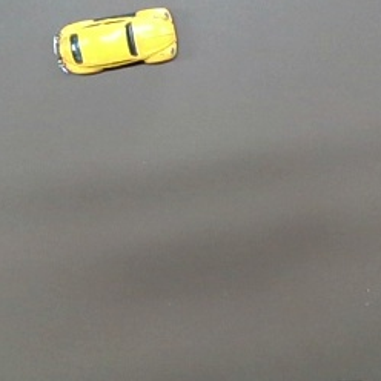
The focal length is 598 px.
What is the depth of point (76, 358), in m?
0.621
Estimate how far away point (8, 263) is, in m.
0.596
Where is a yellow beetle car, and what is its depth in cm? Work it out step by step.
Pixel: (114, 40)
Endpoints: (56, 53), (175, 31)
Span in the image = √((175 - 56)² + (53 - 31)²) = 121 px
Physical span ≈ 10.8 cm
Distance from the camera = focal length · physical span / span in the image = 598 · 10.8 / 121 = 53.4 cm
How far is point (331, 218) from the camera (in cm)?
58.7
